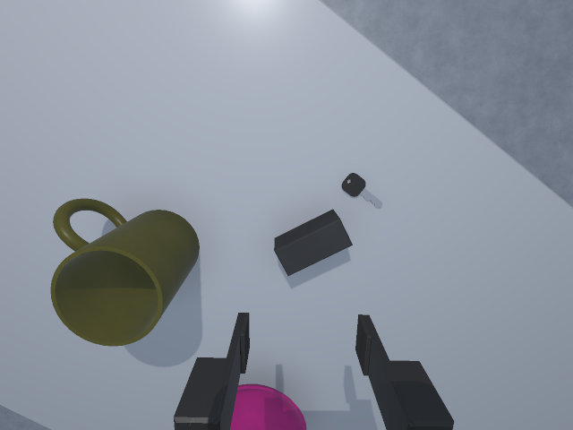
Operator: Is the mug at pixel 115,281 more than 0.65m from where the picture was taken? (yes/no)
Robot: no
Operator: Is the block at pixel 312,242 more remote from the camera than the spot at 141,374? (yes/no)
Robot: no
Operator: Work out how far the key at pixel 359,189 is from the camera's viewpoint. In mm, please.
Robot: approx. 314mm
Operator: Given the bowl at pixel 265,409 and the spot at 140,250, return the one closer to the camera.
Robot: the spot at 140,250
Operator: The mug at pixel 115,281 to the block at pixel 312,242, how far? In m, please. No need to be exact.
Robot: approx. 0.18m
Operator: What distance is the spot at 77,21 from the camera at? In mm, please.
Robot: approx. 277mm
